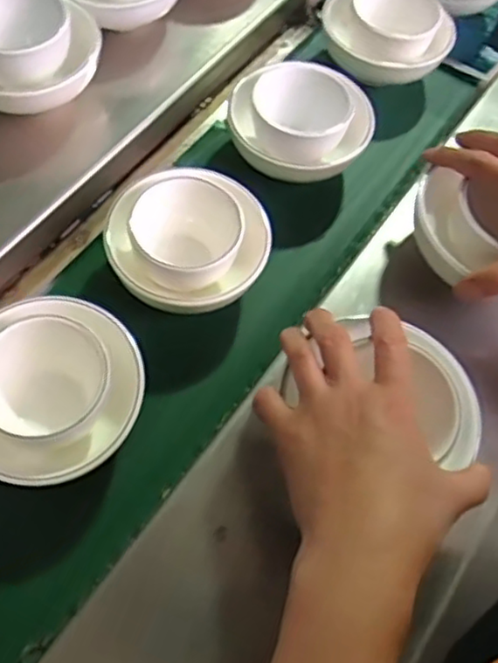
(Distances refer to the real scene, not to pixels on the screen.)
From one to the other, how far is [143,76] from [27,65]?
12.4 centimetres

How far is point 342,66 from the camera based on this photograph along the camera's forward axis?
58.0 cm

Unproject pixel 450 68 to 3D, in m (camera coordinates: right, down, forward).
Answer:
(0.188, -0.247, 0.632)

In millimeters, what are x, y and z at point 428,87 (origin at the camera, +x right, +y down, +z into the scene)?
(163, -223, 615)

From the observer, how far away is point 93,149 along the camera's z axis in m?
0.575

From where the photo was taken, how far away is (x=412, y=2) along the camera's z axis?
58.5cm

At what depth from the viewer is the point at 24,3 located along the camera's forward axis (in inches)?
19.10

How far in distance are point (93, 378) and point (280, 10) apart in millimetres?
398

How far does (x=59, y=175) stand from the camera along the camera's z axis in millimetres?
554

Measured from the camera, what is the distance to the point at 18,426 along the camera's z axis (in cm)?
43.1

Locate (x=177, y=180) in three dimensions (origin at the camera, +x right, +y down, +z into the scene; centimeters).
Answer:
(-5.1, -10.7, 47.1)

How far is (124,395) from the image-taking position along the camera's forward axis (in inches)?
17.26

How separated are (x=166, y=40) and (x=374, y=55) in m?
0.181

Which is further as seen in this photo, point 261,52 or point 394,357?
point 261,52

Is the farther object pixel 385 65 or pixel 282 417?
pixel 385 65

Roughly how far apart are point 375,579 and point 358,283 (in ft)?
0.772

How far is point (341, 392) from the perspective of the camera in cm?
35.6

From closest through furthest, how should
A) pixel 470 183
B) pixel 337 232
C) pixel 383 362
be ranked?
pixel 383 362, pixel 470 183, pixel 337 232

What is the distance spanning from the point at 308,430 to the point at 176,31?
1.319ft

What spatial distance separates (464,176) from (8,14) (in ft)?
1.169

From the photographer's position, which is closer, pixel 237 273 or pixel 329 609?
pixel 329 609

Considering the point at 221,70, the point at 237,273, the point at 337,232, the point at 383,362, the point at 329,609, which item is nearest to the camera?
the point at 329,609

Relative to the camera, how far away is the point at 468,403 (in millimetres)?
390
